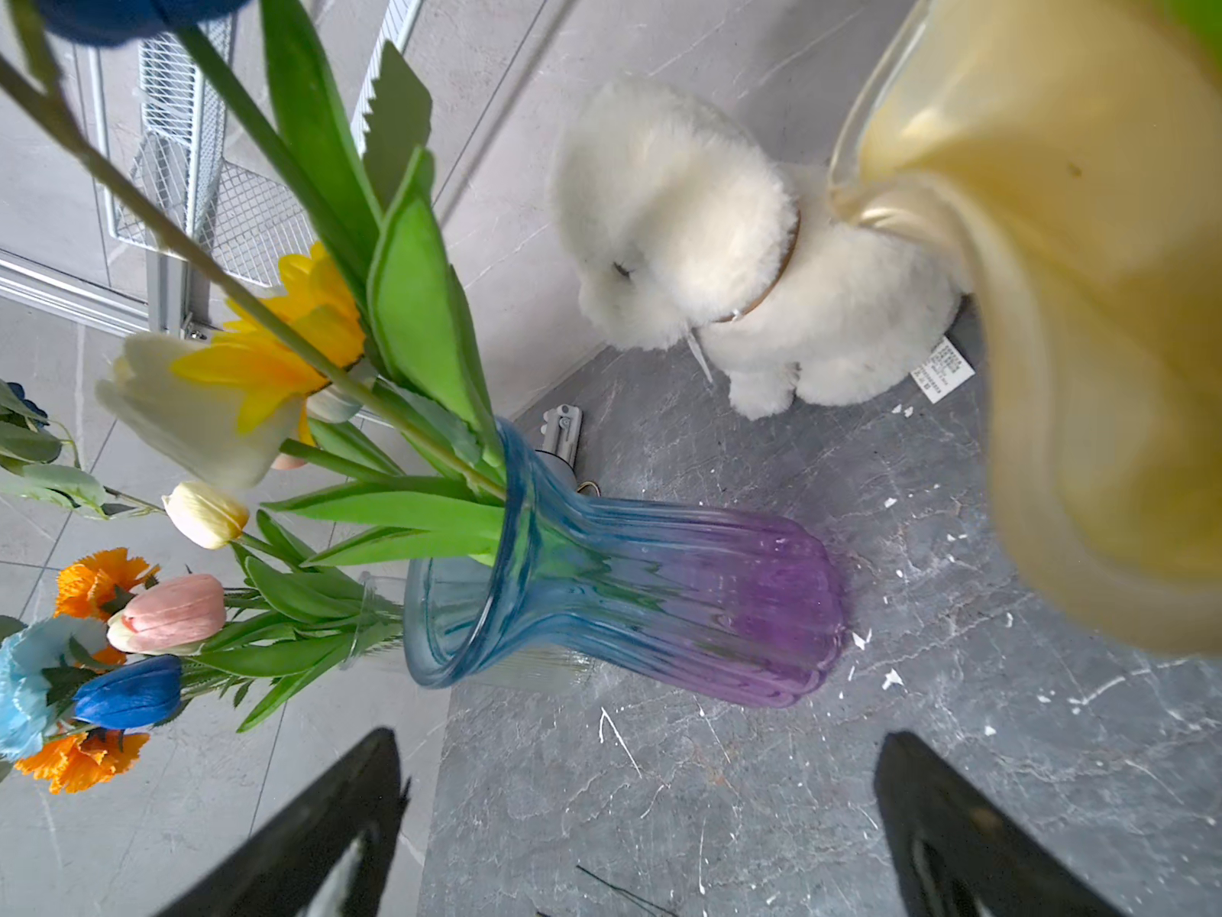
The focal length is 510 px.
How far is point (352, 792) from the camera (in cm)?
7.5
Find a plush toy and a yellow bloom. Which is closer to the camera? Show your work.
Plush toy: at (703, 234), depth ≈ 20.2 cm
Yellow bloom: at (250, 361), depth ≈ 13.6 cm
Compare the depths: 13.6 < 20.2
Closer to the camera: yellow bloom
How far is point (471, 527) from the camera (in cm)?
20.1
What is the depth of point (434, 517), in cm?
18.8
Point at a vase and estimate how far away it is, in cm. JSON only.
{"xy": [698, 597], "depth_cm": 23.4}
